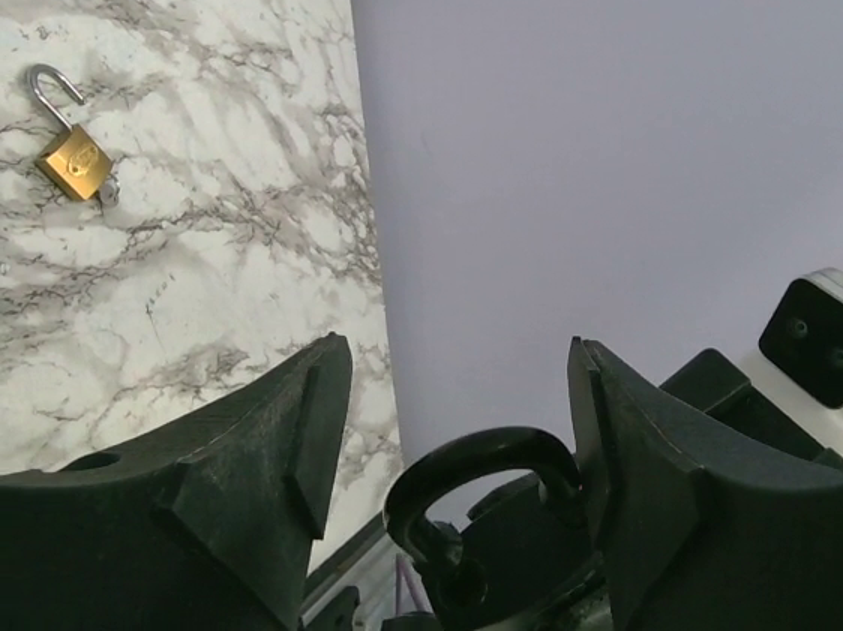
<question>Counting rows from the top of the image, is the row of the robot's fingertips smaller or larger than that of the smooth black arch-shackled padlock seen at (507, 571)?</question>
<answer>smaller</answer>
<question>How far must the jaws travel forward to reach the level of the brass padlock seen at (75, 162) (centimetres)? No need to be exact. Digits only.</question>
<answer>19</answer>
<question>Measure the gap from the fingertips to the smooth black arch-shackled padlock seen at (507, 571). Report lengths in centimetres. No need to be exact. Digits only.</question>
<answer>5</answer>
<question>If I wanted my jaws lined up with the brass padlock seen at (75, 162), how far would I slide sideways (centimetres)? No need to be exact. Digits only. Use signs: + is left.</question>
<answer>23</answer>
